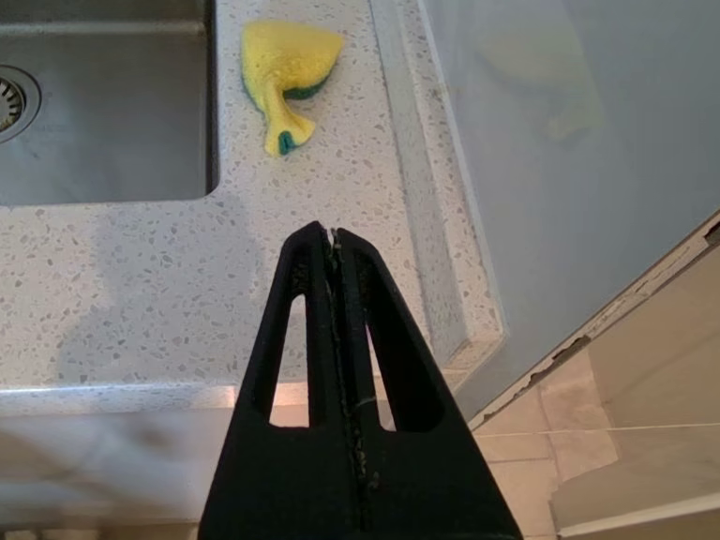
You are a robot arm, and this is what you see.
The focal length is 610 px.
[request] Which is farther from the spot the photo was taken from, point x=486, y=178 or point x=413, y=236?
[reply] Point x=413, y=236.
[request] Judging from the image, how far is point x=486, y=178 from point x=641, y=17? A rough figure will do.
[reply] 0.11 metres.
[request] How much farther away does point x=75, y=157 sit than point x=237, y=129? A rough figure will do.
[reply] 0.23 metres.
[request] Camera distance of point x=641, y=17? A rough figure will do.
[reply] 0.18 metres.
[request] In this image, is point x=425, y=252 over 0.1 metres away from the camera?
[reply] Yes.
